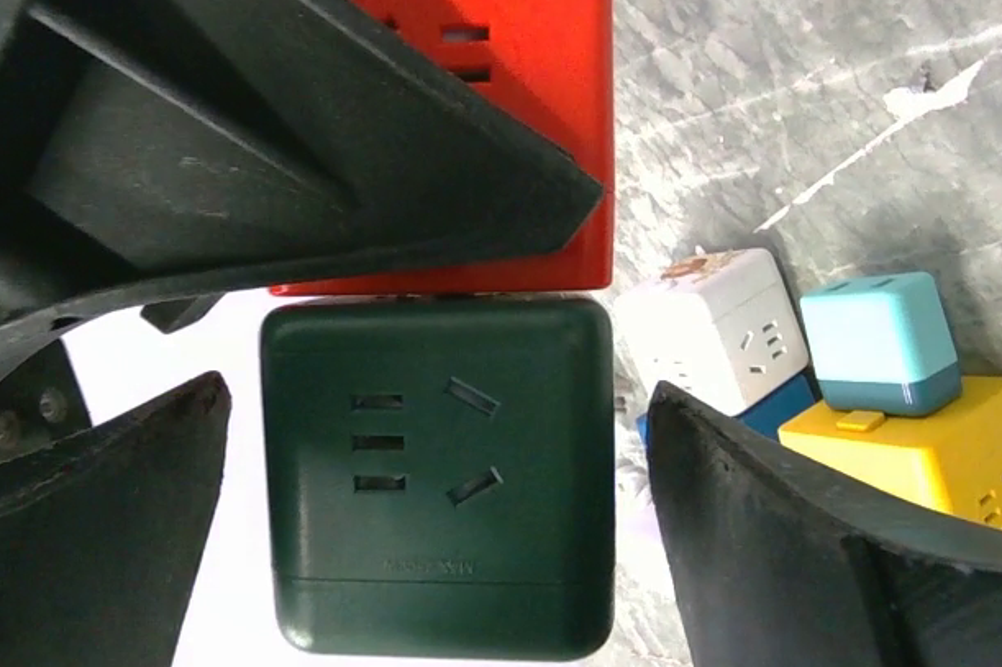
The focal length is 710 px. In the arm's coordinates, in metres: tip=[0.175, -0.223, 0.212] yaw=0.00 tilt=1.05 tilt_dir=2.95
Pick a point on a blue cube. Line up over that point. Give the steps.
Blue cube: at (881, 346)
Going straight down, the gripper lands at: (992, 159)
Offset right in the picture ~ 0.013 m (measured in the arm's xy plane; from this camera angle, the point appears left of the landing spot)
Offset up in the picture ~ -0.054 m
Picture right, in the arm's axes = (cos(yaw), sin(yaw)) = (cos(0.00), sin(0.00)) = (1.000, 0.000)
Picture up, in the arm's axes = (-sin(yaw), cos(yaw)) = (0.000, 1.000)
Move = offset right * picture right + offset up * picture up = 0.013 * (1.000, 0.000) + (-0.054) * (0.000, 1.000) = (0.013, -0.054) m
Target = tip + move = (0.175, -0.223) + (0.013, -0.054) = (0.188, -0.277) m
Distance to move = sqrt(0.013**2 + (-0.054)**2) = 0.056 m
Lined up already (within 0.02 m)? 0.056 >= 0.02, so no
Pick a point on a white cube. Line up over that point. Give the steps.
White cube: at (707, 328)
Going straight down, the gripper lands at: (992, 159)
Offset right in the picture ~ -0.044 m
Offset up in the picture ~ -0.086 m
Picture right, in the arm's axes = (cos(yaw), sin(yaw)) = (cos(0.00), sin(0.00)) = (1.000, 0.000)
Picture up, in the arm's axes = (-sin(yaw), cos(yaw)) = (0.000, 1.000)
Move = offset right * picture right + offset up * picture up = -0.044 * (1.000, 0.000) + (-0.086) * (0.000, 1.000) = (-0.044, -0.086) m
Target = tip + move = (0.175, -0.223) + (-0.044, -0.086) = (0.131, -0.309) m
Distance to move = sqrt((-0.044)**2 + (-0.086)**2) = 0.097 m
Lined up already (within 0.02 m)? 0.097 >= 0.02, so no
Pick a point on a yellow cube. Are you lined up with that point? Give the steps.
Yellow cube: at (953, 461)
Going straight down, the gripper lands at: (992, 159)
Offset right in the picture ~ 0.051 m (measured in the arm's xy plane; from this camera angle, the point appears left of the landing spot)
Offset up in the picture ~ -0.070 m
Picture right, in the arm's axes = (cos(yaw), sin(yaw)) = (cos(0.00), sin(0.00)) = (1.000, 0.000)
Picture up, in the arm's axes = (-sin(yaw), cos(yaw)) = (0.000, 1.000)
Move = offset right * picture right + offset up * picture up = 0.051 * (1.000, 0.000) + (-0.070) * (0.000, 1.000) = (0.051, -0.070) m
Target = tip + move = (0.175, -0.223) + (0.051, -0.070) = (0.226, -0.293) m
Distance to move = sqrt(0.051**2 + (-0.070)**2) = 0.087 m
Lined up (within 0.02 m)? 0.087 >= 0.02, so no
